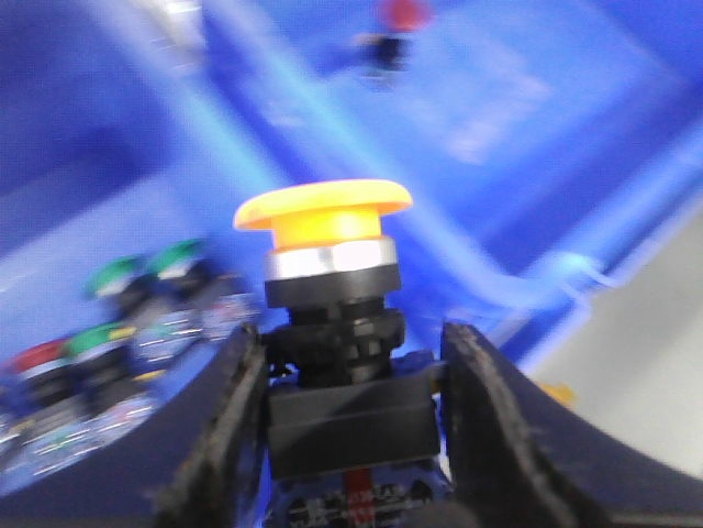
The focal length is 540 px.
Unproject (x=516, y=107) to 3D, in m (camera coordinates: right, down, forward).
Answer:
(0.157, -0.126, 0.515)

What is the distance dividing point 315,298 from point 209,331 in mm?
272

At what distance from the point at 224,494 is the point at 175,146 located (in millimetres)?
266

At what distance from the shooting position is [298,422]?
96 millimetres

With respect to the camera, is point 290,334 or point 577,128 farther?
point 577,128

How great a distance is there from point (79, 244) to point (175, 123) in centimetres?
16.3

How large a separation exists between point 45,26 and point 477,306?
0.963 ft

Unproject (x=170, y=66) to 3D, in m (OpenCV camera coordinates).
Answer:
(-0.092, -0.087, 0.274)

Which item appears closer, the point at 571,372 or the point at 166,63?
the point at 166,63

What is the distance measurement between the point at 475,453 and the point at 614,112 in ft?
1.705

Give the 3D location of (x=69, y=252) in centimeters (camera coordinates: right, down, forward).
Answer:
(-20.3, 0.9, 39.1)

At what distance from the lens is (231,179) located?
0.261 metres

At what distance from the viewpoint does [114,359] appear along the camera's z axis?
0.335 m

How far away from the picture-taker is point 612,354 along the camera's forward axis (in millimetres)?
1268

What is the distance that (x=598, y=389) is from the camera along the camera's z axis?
1223 mm

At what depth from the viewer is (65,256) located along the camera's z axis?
389 millimetres

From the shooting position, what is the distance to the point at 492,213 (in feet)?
1.512

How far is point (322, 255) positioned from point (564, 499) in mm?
53

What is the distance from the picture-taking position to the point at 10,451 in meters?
0.319

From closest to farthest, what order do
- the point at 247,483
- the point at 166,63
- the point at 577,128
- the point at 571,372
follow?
the point at 247,483
the point at 166,63
the point at 577,128
the point at 571,372

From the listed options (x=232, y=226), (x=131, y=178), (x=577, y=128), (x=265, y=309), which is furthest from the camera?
(x=577, y=128)

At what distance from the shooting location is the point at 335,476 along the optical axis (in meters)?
0.095

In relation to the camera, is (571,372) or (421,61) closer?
(421,61)
